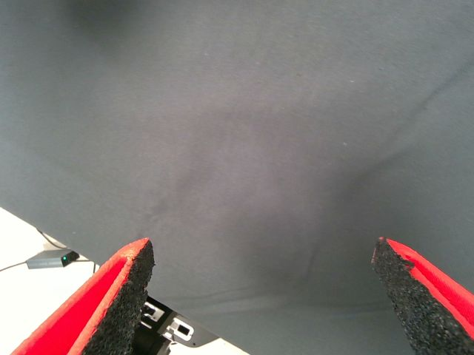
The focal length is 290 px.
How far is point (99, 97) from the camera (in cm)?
19.5
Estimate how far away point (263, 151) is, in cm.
18.0
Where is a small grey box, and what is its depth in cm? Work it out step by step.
Location: (50, 259)
Edge pixels: (51, 250), (53, 268)
Apparent span = sqrt((53 - 51)^2 + (268 - 250)^2) = 18 px
Physical span ≈ 8.9 cm
Distance = focal length * physical span / apparent span = 290 * 8.9 / 18 = 143.4 cm
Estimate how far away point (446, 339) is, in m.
0.065
